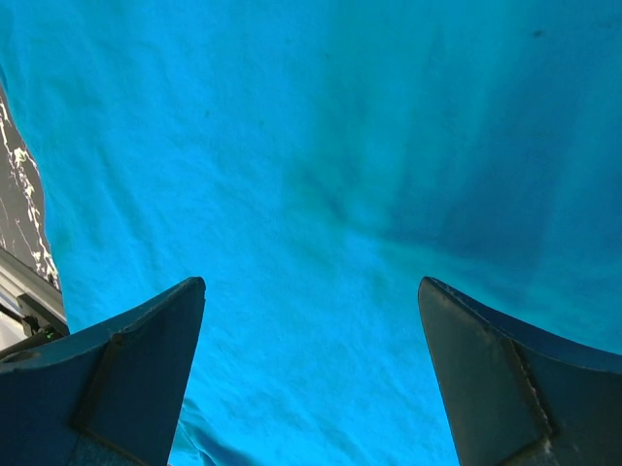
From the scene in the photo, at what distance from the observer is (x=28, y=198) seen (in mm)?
382

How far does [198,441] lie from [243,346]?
132 mm

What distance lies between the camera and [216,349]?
278 millimetres

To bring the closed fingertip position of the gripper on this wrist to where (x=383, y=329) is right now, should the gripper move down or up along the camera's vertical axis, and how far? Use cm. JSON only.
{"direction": "down", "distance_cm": 2.7}

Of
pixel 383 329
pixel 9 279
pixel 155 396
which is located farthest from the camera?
pixel 9 279

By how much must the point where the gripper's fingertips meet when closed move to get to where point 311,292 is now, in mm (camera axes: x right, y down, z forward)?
(0, 11, 58)

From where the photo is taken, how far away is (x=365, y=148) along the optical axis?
161mm

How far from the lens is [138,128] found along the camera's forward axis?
0.241m

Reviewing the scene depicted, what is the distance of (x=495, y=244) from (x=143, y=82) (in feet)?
0.692

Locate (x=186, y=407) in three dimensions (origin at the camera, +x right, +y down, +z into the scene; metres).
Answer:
(-0.113, 0.149, 0.330)

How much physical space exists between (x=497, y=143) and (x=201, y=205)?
167mm

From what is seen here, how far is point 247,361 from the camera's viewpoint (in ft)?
0.857

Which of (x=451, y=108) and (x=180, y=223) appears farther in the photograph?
(x=180, y=223)

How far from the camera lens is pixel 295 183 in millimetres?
188

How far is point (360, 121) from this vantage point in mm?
159

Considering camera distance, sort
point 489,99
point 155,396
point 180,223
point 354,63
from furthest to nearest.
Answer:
point 180,223
point 354,63
point 489,99
point 155,396

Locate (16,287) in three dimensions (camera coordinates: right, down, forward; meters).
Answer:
(-0.394, 0.067, 0.495)

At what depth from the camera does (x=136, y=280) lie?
1.004 feet

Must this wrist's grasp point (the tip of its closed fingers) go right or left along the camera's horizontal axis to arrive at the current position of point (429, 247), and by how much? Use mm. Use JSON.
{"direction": "right", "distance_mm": 50}

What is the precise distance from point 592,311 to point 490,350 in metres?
0.072

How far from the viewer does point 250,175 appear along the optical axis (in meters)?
0.202

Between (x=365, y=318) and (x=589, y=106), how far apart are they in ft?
0.415

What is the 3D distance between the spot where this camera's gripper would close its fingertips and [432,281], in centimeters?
4.6

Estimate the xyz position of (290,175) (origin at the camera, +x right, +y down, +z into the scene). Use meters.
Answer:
(-0.012, -0.031, 0.188)

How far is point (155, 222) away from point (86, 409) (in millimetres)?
210

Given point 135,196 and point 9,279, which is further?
point 9,279

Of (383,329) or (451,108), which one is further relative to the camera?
(383,329)
